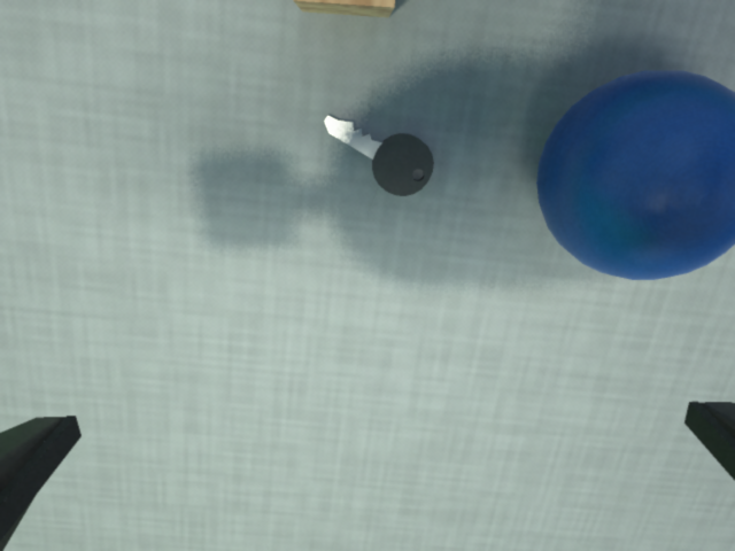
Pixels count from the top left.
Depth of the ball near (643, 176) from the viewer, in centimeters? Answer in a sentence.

Relative to the camera, the ball near (643, 176) sits at a depth of 12.2 cm.

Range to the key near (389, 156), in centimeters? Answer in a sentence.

The key near (389, 156) appears at a camera distance of 16.9 cm.

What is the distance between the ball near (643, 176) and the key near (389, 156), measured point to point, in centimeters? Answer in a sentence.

As the crow flies, the ball near (643, 176) to the key near (389, 156) is 7.5 cm.

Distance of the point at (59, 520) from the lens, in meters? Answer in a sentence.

From where the picture was taken, the point at (59, 520) is about 0.223 m away.

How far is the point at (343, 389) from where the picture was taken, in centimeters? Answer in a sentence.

The range from the camera to the point at (343, 389) is 20.3 cm.

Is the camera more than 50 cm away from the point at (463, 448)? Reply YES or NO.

NO.

